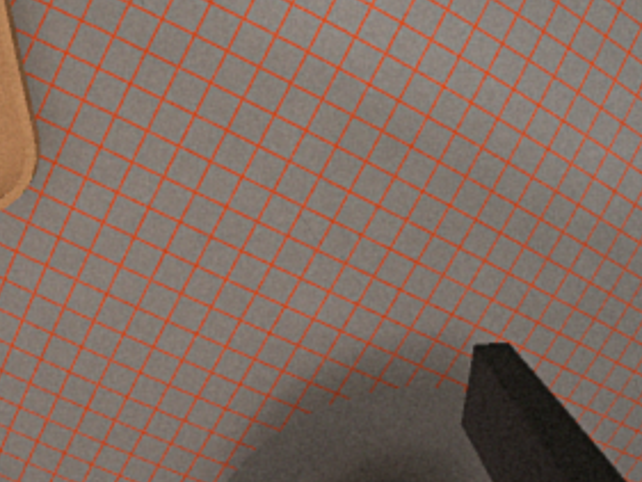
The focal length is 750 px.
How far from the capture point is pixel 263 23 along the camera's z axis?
343mm

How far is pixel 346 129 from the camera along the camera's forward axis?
365mm

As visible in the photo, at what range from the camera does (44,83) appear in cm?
33.4

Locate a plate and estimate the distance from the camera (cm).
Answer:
[332,471], 42.4 cm

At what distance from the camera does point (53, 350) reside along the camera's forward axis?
0.378m

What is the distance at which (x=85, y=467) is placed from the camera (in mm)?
404
